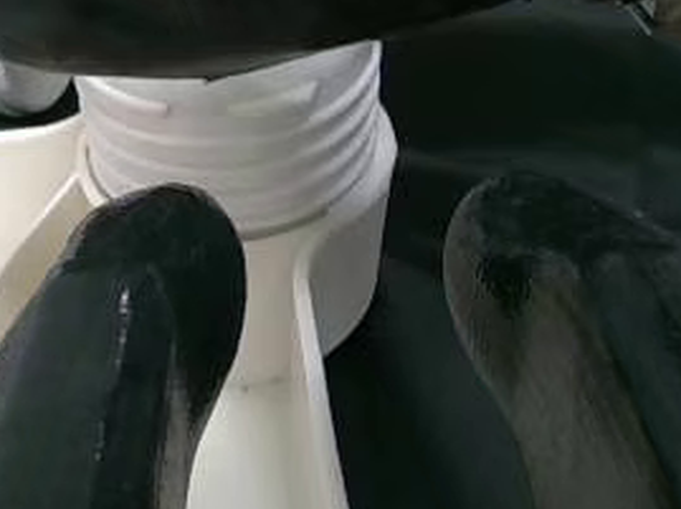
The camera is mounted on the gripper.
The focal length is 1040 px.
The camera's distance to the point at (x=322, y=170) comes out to 15.5 cm.
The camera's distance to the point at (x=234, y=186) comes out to 15.2 cm.
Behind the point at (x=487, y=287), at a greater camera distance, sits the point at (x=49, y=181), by 8.4 cm.
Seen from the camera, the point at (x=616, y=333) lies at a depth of 6.9 cm.
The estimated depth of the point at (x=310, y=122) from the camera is 14.8 cm.
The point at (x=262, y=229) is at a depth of 15.7 cm.
